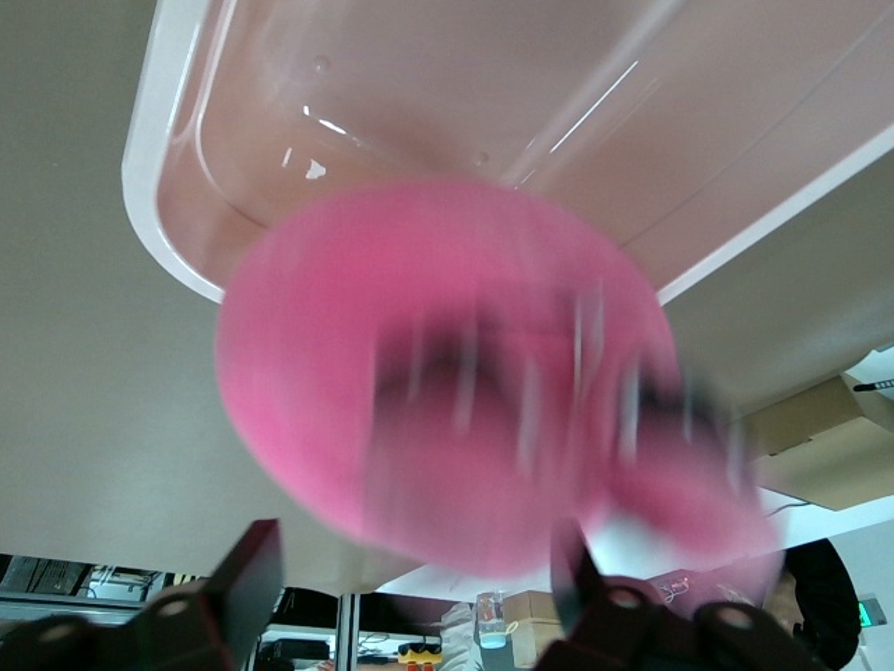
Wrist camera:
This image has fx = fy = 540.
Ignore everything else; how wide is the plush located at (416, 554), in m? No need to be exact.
0.16 m
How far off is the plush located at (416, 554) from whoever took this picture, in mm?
159 mm
